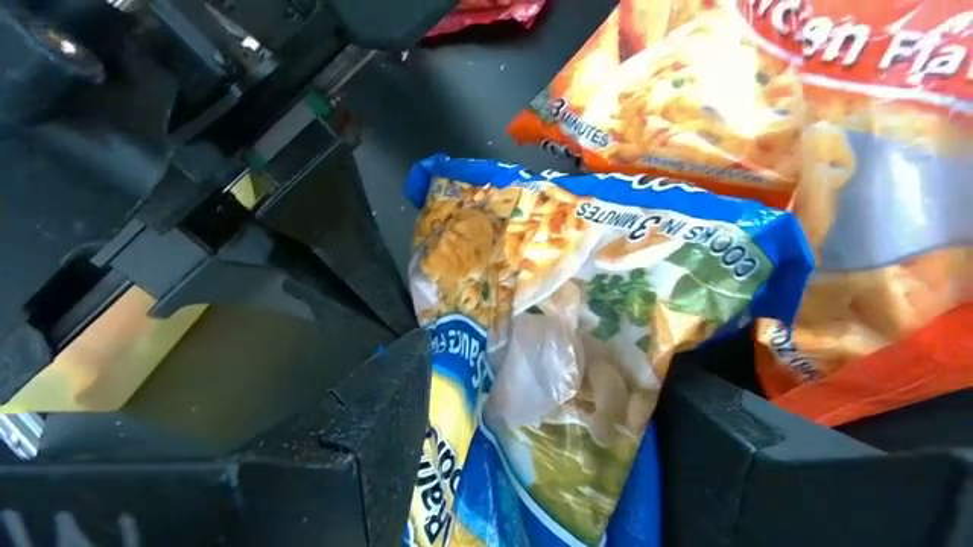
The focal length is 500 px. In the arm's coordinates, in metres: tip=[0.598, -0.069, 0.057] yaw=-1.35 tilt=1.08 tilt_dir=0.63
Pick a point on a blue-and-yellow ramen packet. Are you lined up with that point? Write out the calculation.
Blue-and-yellow ramen packet: at (570, 328)
Where the gripper would land if lowered straight down: (530, 356)
Gap right in the image ~ 0.016 m
Gap up in the image ~ -0.005 m (measured parallel to the ground, though from here the point appears above the landing spot)
Image right, in the arm's axes = (cos(yaw), sin(yaw)) = (cos(-1.35), sin(-1.35)) = (0.219, -0.976)
Image up, in the arm's axes = (-sin(yaw), cos(yaw)) = (0.976, 0.219)
Move = gap right * image right + gap up * image up = 0.016 * (0.219, -0.976) + (-0.005) * (0.976, 0.219) = (-0.001, -0.017) m
Goal = tip + move = (0.598, -0.069) + (-0.001, -0.017) = (0.597, -0.086) m
Length of the move = sqrt((-0.001)**2 + (-0.017)**2) = 0.017 m
Lined up (within 0.02 m)? 0.017 < 0.02, so yes
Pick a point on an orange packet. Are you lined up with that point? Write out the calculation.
Orange packet: at (760, 137)
Where the gripper would land if lowered straight down: (530, 356)
Gap right in the image ~ 0.056 m
Gap up in the image ~ 0.034 m
Image right, in the arm's axes = (cos(yaw), sin(yaw)) = (cos(-1.35), sin(-1.35)) = (0.219, -0.976)
Image up, in the arm's axes = (-sin(yaw), cos(yaw)) = (0.976, 0.219)
Move = gap right * image right + gap up * image up = 0.056 * (0.219, -0.976) + 0.034 * (0.976, 0.219) = (0.045, -0.047) m
Goal = tip + move = (0.598, -0.069) + (0.045, -0.047) = (0.643, -0.116) m
Length of the move = sqrt(0.045**2 + (-0.047)**2) = 0.065 m
Lined up (within 0.02 m)? 0.065 >= 0.02, so no
